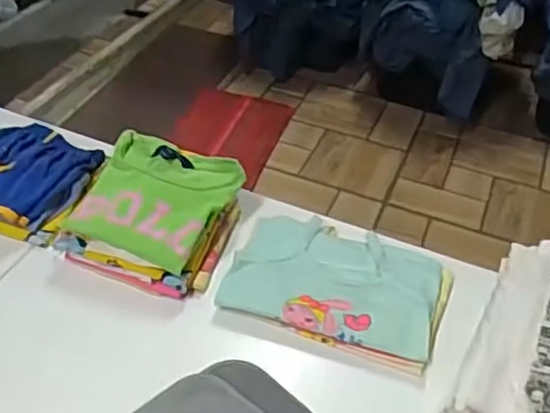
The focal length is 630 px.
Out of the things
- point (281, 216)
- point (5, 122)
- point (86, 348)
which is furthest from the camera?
point (5, 122)

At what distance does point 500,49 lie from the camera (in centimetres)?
207.9

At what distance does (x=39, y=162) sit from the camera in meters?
0.841

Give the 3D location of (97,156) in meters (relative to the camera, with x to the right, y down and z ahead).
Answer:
(-0.259, -0.072, 0.908)

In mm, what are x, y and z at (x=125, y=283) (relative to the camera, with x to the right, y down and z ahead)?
(-177, 92, 741)

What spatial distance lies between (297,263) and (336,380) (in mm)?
145

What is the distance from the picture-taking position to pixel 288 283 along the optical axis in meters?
0.735

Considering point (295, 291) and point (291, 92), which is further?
point (291, 92)

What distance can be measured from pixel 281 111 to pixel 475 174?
2.425 ft

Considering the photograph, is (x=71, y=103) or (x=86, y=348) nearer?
(x=86, y=348)

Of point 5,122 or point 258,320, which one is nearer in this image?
point 258,320

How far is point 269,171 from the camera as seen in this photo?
2.076 meters

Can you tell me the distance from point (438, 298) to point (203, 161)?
1.111 feet

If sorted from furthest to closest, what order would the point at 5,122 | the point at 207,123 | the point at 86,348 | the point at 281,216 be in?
the point at 207,123 > the point at 5,122 > the point at 281,216 > the point at 86,348

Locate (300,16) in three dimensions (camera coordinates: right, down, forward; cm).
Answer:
(9.0, -68.0, 225.5)

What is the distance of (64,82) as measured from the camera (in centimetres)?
249.9

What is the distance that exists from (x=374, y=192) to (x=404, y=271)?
1312mm

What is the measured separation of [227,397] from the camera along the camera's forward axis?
63.7cm

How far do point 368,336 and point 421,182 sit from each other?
58.02 inches

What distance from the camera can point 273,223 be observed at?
2.683 feet

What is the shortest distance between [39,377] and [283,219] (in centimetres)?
35.0

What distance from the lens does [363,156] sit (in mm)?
2189

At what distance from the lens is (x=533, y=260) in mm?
677
